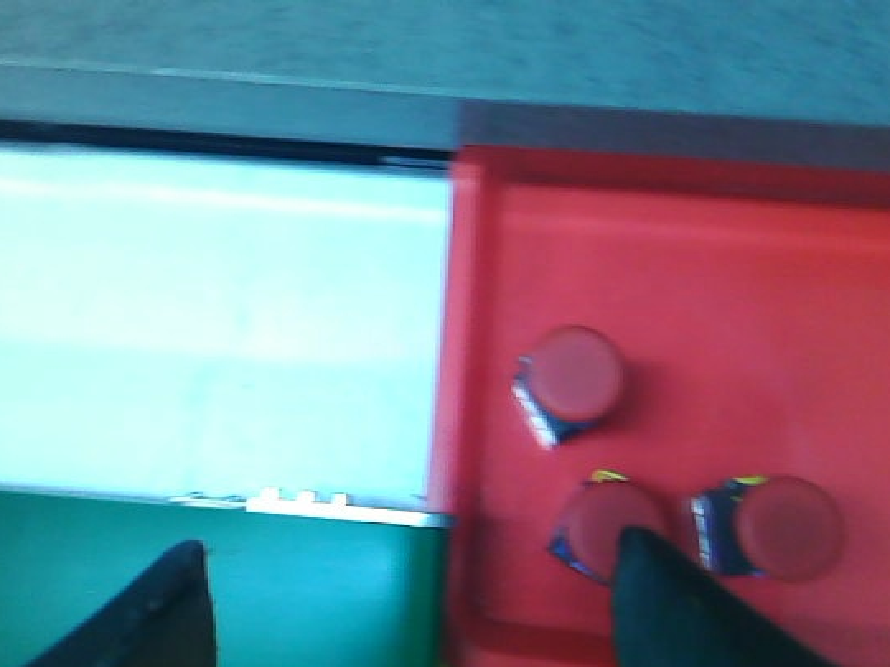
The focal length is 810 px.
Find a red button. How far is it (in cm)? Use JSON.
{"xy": [788, 522], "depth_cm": 29.8}
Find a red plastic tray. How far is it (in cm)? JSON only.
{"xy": [767, 300], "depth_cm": 38.7}
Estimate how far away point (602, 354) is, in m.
0.313
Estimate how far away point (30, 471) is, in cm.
40.3
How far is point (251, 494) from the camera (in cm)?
39.4
